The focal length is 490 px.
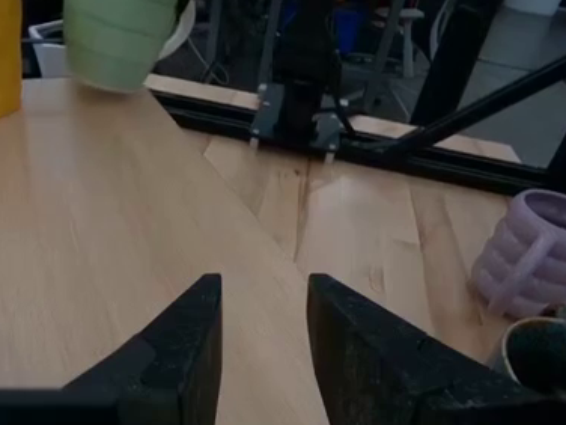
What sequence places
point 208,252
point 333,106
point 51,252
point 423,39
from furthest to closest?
1. point 423,39
2. point 333,106
3. point 208,252
4. point 51,252

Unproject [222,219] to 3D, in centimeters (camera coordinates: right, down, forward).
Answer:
(-3.7, 0.4, 28.7)

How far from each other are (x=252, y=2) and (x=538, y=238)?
3016mm

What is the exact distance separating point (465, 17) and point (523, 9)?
465.7cm

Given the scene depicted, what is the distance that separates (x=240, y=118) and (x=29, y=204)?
0.495 metres

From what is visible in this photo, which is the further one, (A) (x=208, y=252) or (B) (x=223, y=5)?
(B) (x=223, y=5)

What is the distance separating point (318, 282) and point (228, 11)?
3430mm

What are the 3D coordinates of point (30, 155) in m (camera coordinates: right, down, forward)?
(-0.164, -0.037, 0.301)

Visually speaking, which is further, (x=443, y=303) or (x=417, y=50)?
(x=417, y=50)

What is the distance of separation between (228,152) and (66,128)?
0.331 meters

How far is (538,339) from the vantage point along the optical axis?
1.088 feet

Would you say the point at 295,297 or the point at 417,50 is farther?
the point at 417,50

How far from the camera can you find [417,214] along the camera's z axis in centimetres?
62.4

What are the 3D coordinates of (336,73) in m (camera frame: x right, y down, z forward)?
(0.067, -0.180, 0.644)

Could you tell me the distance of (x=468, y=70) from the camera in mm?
1736

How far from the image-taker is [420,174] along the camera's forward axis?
0.706 m

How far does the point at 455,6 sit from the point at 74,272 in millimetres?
1809

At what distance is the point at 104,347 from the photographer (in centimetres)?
19.3

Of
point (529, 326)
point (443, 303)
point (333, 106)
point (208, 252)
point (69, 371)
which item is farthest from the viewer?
point (333, 106)

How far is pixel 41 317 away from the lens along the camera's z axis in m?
0.197

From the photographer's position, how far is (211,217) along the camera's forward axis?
28.6cm

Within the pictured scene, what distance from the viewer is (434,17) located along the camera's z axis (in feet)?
9.245

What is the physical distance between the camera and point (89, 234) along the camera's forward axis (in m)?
0.250
